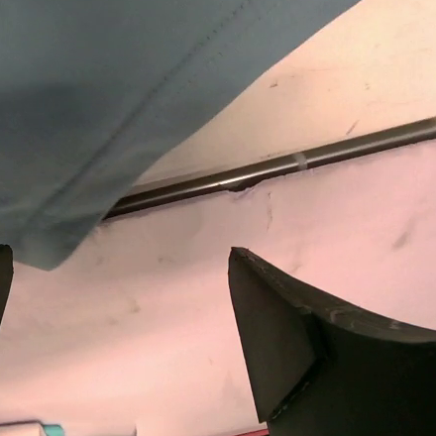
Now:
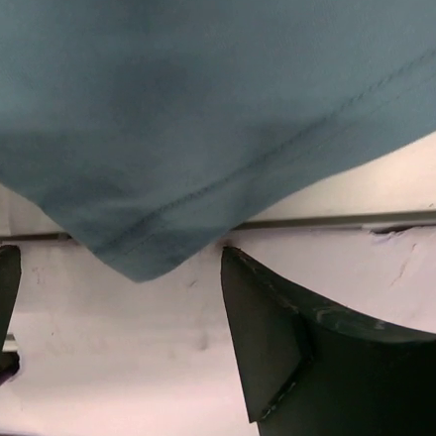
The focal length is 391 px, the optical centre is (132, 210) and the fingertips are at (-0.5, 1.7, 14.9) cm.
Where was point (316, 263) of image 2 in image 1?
[197, 225]
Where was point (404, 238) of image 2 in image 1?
[259, 190]
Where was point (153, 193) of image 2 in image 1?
[27, 196]
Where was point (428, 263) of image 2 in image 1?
[288, 204]
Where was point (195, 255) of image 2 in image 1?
[87, 238]
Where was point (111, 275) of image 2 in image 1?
[24, 269]
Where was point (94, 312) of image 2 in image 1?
[27, 301]
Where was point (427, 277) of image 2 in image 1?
[294, 217]
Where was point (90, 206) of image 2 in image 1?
out of view
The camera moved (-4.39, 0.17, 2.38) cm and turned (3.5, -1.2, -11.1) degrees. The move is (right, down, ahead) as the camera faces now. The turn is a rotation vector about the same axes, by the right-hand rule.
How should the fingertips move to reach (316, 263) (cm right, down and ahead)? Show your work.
Match in image 1: (197, 225)
Lens distortion: small
Corrected for the turn = (197, 225) rotated by (-3.5, 1.2, 11.1) degrees = (199, 262)
Disparity in x = 199 − 316 = -117 px
Pixels from centre = 199 − 132 = 67 px
Depth = (focal length × move right − pixels from centre × move ahead) / disparity = (391 × (-4.39) − 67 × 2.38) / (-117) = (-1716.49 − 159.46) / (-117) = -1875.95 / (-117) = 16.0 cm
Right of the camera = (x − centre x) × depth / focal length = (316 − 132) × 16.0 / 391 = 7.5 cm
Down from the camera = (y − centre y) × depth / focal length = (263 − 210) × 16.0 / 391 = 2.2 cm
Offset = (right, down, depth) − fingertips = (7.5, 2.2, 16.0) − (-0.5, 1.7, 14.9) = (8.0, 0.5, 1.1) cm
Is that point where the fingertips would close? no
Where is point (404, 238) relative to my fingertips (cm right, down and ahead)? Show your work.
Match in image 1: (259, 190)
Lens distortion: small
Corrected for the turn = (259, 190) rotated by (-3.5, 1.2, 11.1) degrees = (267, 240)
Disparity in x = 267 − 404 = -137 px
Pixels from centre = 267 − 132 = 135 px
Depth = (focal length × move right − pixels from centre × move ahead) / disparity = (391 × (-4.39) − 135 × 2.38) / (-137) = (-1716.49 − 321.3) / (-137) = -2037.79 / (-137) = 14.9 cm
Right of the camera ≈ 10.6 cm
Down from the camera ≈ 1.1 cm
Offset = (right, down, depth) − fingertips = (10.6, 1.1, 14.9) − (-0.5, 1.7, 14.9) = (11.1, -0.6, 0.0) cm
Is that point where the fingertips would close? no
